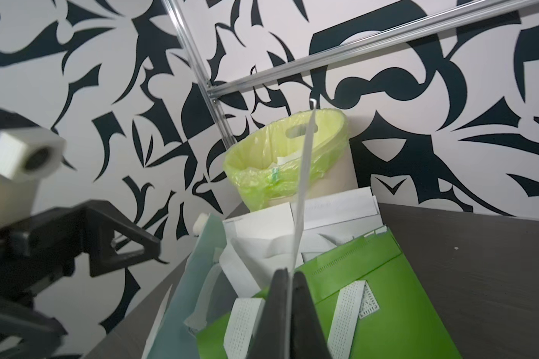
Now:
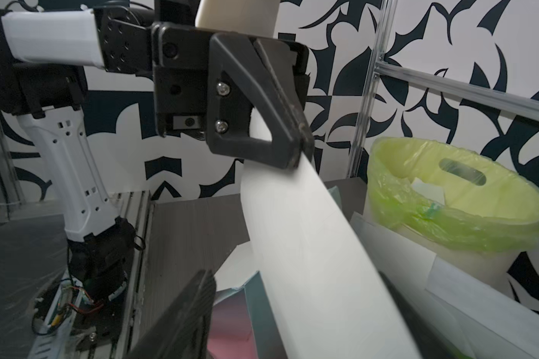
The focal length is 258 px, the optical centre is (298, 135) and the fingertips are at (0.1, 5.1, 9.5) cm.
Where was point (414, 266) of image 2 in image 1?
[278, 223]
